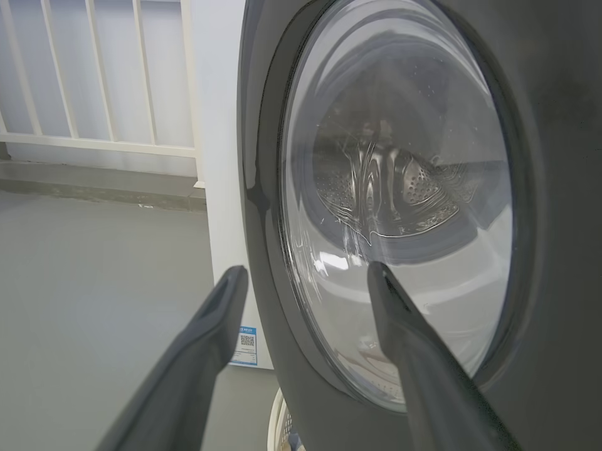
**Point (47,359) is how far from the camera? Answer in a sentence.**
The camera sees point (47,359) at a depth of 61.6 cm.

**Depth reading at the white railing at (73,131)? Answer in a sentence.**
The camera sees the white railing at (73,131) at a depth of 120.9 cm.

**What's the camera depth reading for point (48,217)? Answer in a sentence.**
From the viewpoint of this photo, point (48,217) is 111.6 cm away.

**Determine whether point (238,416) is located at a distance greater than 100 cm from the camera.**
Nope

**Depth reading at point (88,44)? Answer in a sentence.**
By my estimate, point (88,44) is 105.7 cm from the camera.

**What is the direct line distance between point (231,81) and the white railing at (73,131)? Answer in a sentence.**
The distance of point (231,81) from the white railing at (73,131) is about 117.3 cm.

